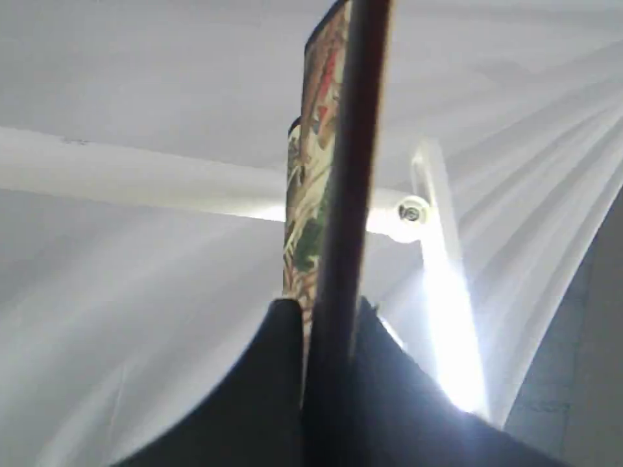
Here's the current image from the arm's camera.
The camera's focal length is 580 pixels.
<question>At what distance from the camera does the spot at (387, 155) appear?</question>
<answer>The spot at (387, 155) appears at a camera distance of 118.6 centimeters.</answer>
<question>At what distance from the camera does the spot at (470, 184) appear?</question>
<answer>The spot at (470, 184) appears at a camera distance of 120.7 centimeters.</answer>
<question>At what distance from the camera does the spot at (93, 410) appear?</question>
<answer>The spot at (93, 410) appears at a camera distance of 131.3 centimeters.</answer>
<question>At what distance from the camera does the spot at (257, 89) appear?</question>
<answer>The spot at (257, 89) appears at a camera distance of 102.7 centimeters.</answer>
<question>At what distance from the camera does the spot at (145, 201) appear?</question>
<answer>The spot at (145, 201) appears at a camera distance of 31.2 centimeters.</answer>
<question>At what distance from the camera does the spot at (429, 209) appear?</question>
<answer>The spot at (429, 209) appears at a camera distance of 30.9 centimeters.</answer>
